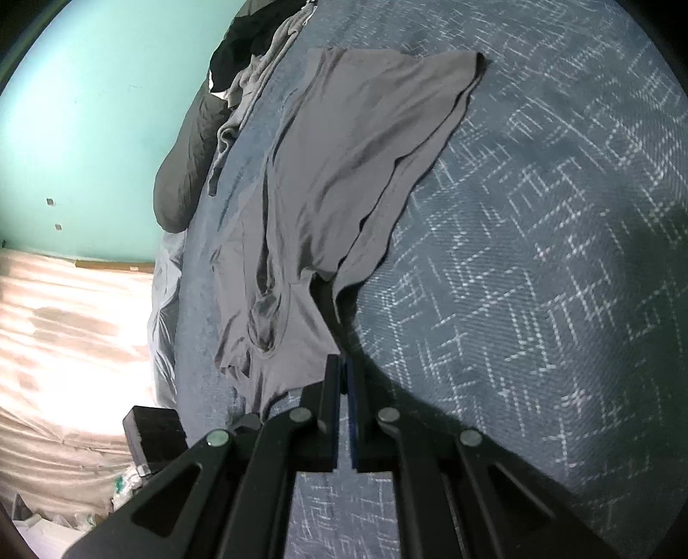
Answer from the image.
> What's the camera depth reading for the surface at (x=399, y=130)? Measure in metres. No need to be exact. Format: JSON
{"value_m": 0.12}
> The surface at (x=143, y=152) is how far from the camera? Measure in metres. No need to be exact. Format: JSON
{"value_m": 0.97}
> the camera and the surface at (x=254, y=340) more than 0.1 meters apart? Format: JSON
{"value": true}
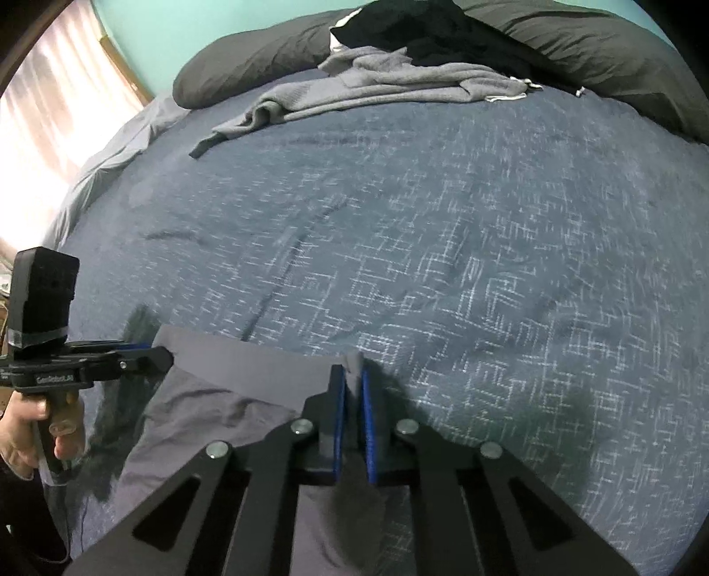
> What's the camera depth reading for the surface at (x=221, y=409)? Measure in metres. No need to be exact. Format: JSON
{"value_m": 0.14}
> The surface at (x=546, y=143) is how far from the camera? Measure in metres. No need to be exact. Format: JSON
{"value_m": 0.20}
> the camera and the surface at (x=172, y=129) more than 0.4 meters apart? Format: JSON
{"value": true}
